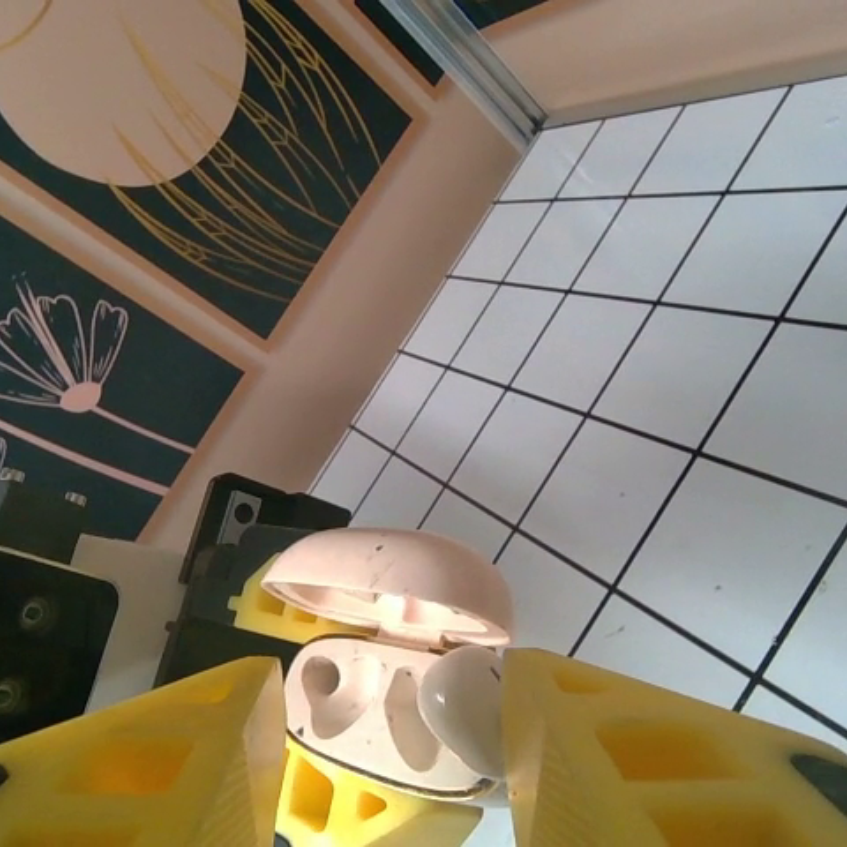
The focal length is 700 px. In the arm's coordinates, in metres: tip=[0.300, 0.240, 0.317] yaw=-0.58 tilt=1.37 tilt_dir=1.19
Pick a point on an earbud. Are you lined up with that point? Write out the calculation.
Earbud: at (457, 696)
Spot straight below the gripper: (458, 721)
Offset right in the image: about 0.001 m
Offset up in the image: about 0.003 m
Image right, in the arm's axes = (cos(yaw), sin(yaw)) = (cos(-0.58), sin(-0.58)) = (0.836, -0.548)
Image up, in the arm's axes = (-sin(yaw), cos(yaw)) = (0.548, 0.836)
Move = offset right * image right + offset up * image up = 0.001 * (0.836, -0.548) + 0.003 * (0.548, 0.836) = (0.002, 0.002) m
New position = tip + move = (0.300, 0.240) + (0.002, 0.002) = (0.302, 0.242) m
Length of the move = sqrt(0.002^2 + 0.002^2) = 0.003 m
Lined up (within 0.02 m)? 0.003 < 0.02, so yes
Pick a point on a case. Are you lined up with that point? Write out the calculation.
Case: at (412, 574)
Spot straight below the gripper: (458, 721)
Offset right in the image: about 0.000 m
Offset up in the image: about 0.020 m
Image right, in the arm's axes = (cos(yaw), sin(yaw)) = (cos(-0.58), sin(-0.58)) = (0.836, -0.548)
Image up, in the arm's axes = (-sin(yaw), cos(yaw)) = (0.548, 0.836)
Move = offset right * image right + offset up * image up = 0.000 * (0.836, -0.548) + 0.020 * (0.548, 0.836) = (0.011, 0.017) m
New position = tip + move = (0.300, 0.240) + (0.011, 0.017) = (0.311, 0.257) m
Length of the move = sqrt(0.011^2 + 0.017^2) = 0.02025 m
Lined up (within 0.02 m)? 0.02025 >= 0.02, so no
